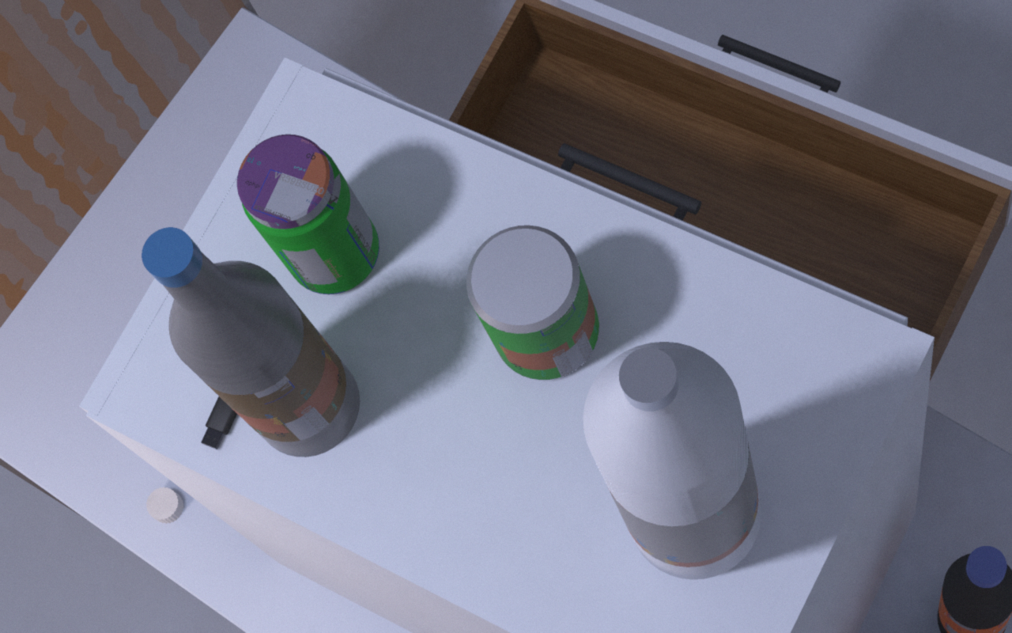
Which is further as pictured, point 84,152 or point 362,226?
point 84,152

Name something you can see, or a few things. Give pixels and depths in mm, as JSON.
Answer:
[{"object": "can", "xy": [533, 301], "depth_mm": 1272}]

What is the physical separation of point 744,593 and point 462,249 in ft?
1.033

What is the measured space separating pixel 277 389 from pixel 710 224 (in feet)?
2.079

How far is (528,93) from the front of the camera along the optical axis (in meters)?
1.850

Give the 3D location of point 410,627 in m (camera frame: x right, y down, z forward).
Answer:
(-0.086, 0.280, 1.793)

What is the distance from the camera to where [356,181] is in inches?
56.82

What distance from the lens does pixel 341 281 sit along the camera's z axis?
1.392 meters

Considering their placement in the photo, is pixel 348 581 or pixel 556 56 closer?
pixel 348 581

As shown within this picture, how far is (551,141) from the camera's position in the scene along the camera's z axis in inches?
72.06

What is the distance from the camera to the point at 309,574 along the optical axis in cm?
181.8

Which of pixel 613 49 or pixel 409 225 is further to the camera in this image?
pixel 613 49

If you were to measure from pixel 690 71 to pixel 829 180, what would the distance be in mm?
160

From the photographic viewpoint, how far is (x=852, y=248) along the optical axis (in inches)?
68.83

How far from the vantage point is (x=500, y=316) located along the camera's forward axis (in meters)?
1.273

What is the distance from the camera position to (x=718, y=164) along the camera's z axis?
1795mm

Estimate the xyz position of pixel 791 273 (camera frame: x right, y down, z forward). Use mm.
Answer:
(198, -30, 1384)

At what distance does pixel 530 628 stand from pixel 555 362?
0.177 meters
